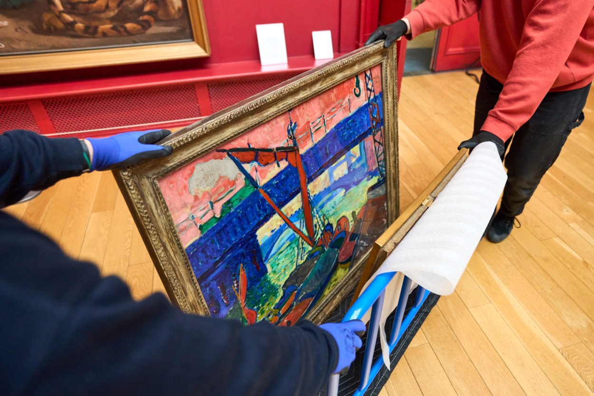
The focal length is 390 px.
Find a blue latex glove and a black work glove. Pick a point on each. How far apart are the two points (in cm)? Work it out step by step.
Blue latex glove: pixel (128, 149), depth ≈ 92.9 cm
Black work glove: pixel (388, 33), depth ≈ 154.5 cm
Offset across the image ≈ 92.6 cm
Depth offset = 154.5 − 92.9 = 61.6 cm
Total distance = √(offset across the image² + depth offset²) = √(92.6² + 61.6²) = 111.2 cm
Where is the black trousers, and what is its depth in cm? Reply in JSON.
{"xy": [531, 139], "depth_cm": 170.4}
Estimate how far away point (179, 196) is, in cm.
100.4
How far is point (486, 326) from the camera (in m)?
1.818
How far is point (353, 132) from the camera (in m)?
1.554
